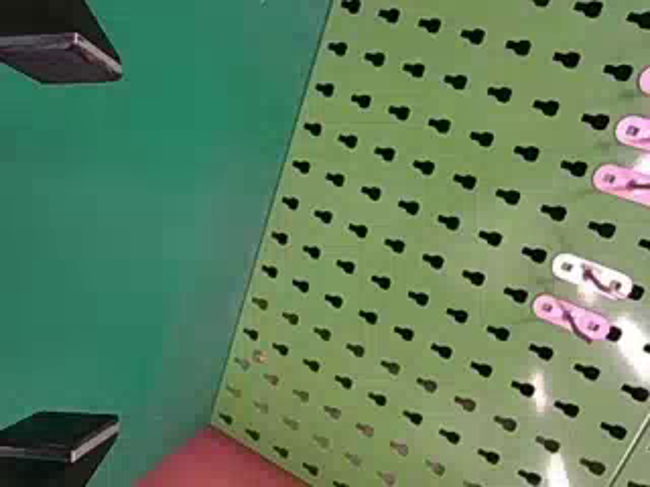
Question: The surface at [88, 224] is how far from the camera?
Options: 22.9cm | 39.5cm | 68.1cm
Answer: 39.5cm

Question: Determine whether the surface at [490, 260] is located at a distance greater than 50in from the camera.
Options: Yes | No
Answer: No

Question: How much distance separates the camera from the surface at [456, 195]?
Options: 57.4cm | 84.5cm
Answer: 57.4cm

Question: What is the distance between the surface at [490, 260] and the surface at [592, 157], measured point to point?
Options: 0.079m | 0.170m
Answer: 0.170m

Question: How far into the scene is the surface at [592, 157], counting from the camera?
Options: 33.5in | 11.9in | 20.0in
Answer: 20.0in

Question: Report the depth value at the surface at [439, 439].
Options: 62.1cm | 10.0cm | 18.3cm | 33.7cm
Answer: 62.1cm

